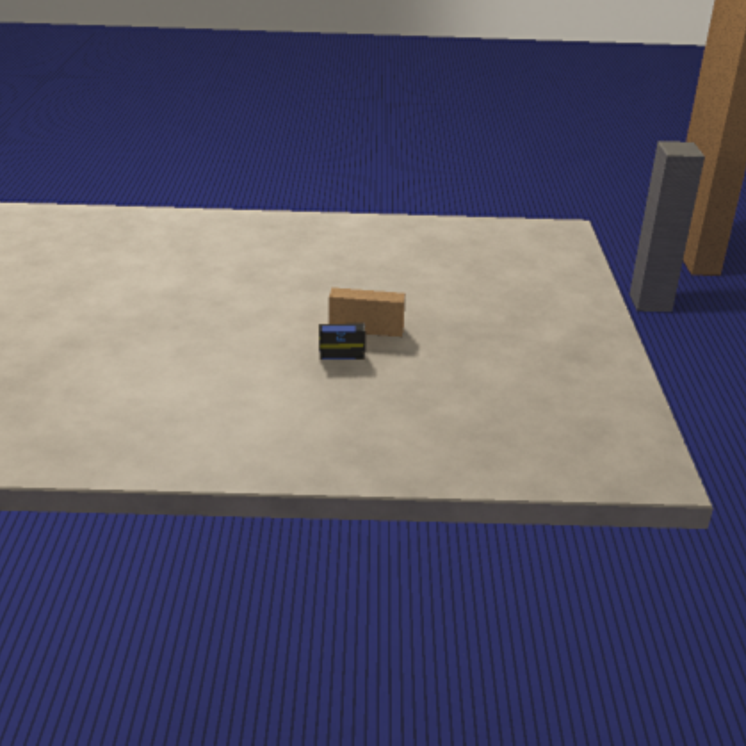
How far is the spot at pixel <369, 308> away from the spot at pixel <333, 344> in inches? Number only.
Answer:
3
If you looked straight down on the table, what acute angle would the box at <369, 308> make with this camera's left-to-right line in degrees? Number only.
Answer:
6
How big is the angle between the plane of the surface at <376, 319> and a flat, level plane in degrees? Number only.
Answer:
90
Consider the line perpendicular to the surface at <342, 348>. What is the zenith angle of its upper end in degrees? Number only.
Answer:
90
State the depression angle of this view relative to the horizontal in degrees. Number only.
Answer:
34
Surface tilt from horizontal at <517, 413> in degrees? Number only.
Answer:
0
